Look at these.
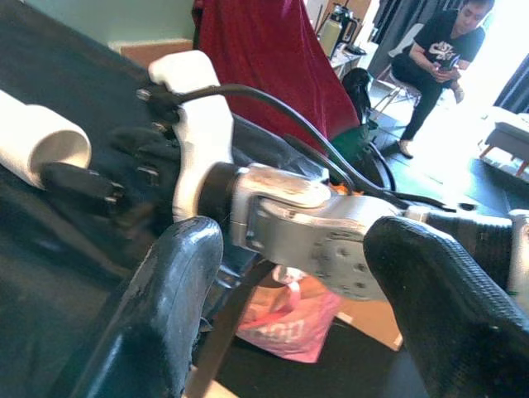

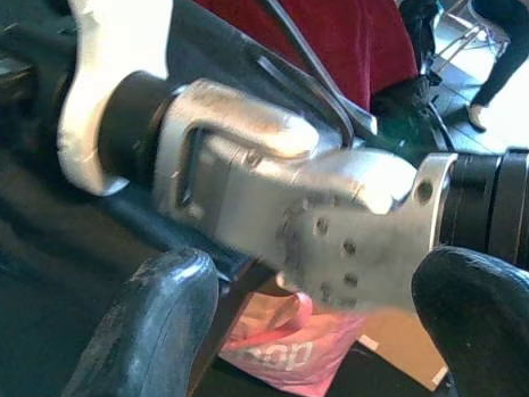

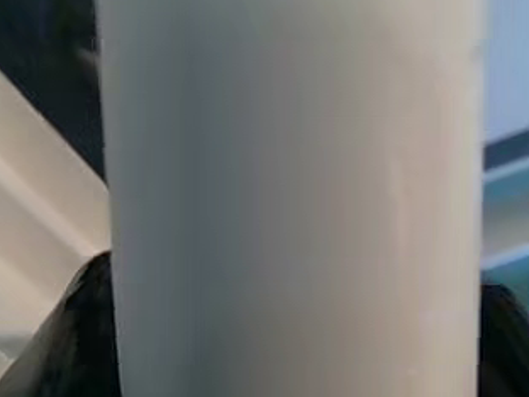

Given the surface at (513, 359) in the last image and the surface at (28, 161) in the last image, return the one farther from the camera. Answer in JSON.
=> {"result": "surface at (28, 161) in the last image"}
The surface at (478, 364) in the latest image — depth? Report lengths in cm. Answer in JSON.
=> {"result_cm": 6.6}
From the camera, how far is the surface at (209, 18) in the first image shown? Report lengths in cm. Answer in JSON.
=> {"result_cm": 93.2}
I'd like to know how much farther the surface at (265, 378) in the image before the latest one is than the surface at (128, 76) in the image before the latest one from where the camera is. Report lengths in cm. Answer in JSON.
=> {"result_cm": 62.2}
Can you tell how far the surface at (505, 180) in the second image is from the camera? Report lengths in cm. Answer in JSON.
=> {"result_cm": 14.3}
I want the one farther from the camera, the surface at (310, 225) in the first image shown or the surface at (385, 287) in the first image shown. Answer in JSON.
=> {"result": "surface at (310, 225) in the first image shown"}
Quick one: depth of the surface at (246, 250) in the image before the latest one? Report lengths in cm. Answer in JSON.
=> {"result_cm": 18.5}
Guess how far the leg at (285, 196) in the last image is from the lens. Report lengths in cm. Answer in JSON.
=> {"result_cm": 5.5}
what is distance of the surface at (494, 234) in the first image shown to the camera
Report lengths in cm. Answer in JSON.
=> {"result_cm": 19.3}
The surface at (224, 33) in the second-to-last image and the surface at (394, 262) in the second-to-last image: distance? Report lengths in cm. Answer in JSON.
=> {"result_cm": 27.3}
